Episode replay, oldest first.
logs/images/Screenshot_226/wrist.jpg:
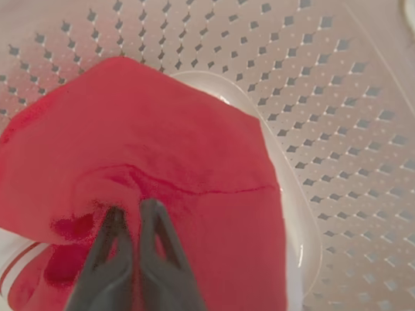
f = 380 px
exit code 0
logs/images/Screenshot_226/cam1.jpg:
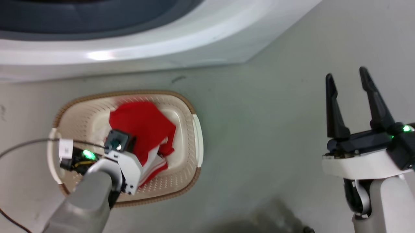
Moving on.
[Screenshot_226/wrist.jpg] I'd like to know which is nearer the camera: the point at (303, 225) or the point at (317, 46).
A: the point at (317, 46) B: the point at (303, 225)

A

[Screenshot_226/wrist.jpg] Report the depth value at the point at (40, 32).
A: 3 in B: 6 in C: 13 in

B

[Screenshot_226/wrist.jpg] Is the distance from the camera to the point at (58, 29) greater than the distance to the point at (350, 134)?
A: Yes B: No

B

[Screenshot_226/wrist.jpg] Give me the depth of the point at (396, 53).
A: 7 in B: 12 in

A

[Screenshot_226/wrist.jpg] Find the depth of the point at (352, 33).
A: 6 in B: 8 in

B

